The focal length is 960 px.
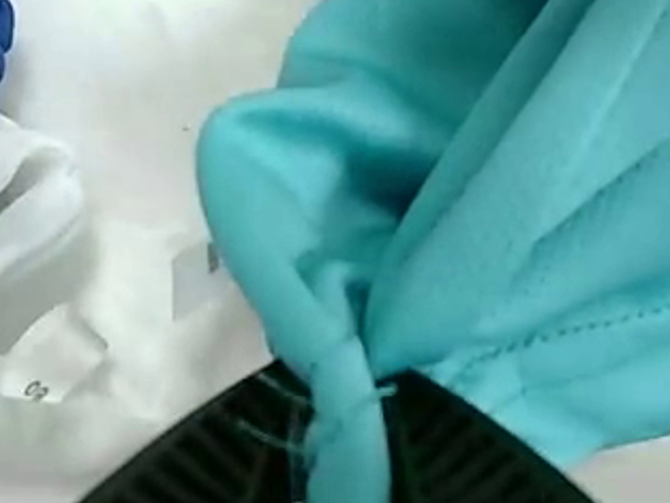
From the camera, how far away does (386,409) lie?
0.12 meters

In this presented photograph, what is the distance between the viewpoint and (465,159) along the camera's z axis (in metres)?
0.14

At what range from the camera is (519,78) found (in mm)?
134

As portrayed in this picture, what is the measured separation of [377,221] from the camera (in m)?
0.14

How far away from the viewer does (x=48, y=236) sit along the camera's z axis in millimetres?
179

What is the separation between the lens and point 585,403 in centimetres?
15.5

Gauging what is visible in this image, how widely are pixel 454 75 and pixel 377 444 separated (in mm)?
62

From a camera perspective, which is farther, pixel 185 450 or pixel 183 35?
pixel 183 35

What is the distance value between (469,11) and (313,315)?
0.06 meters

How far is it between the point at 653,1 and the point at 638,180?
0.091ft

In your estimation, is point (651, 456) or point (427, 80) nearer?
point (427, 80)

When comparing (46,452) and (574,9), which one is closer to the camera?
(574,9)

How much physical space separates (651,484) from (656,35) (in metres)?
0.10

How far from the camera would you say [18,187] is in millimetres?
185

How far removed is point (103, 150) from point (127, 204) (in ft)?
0.04

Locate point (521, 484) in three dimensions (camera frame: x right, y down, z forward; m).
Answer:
(0.020, 0.025, 0.103)

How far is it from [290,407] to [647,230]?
0.199ft

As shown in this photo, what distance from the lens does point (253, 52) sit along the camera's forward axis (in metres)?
0.19

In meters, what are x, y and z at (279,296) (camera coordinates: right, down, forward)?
(-0.007, 0.006, 0.129)

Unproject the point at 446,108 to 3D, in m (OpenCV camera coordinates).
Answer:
(0.017, -0.022, 0.148)

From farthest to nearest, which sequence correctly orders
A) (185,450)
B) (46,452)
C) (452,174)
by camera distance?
(46,452), (452,174), (185,450)

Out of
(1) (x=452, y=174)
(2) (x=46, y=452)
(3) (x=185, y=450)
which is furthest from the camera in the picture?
(2) (x=46, y=452)

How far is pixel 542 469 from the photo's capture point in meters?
0.10
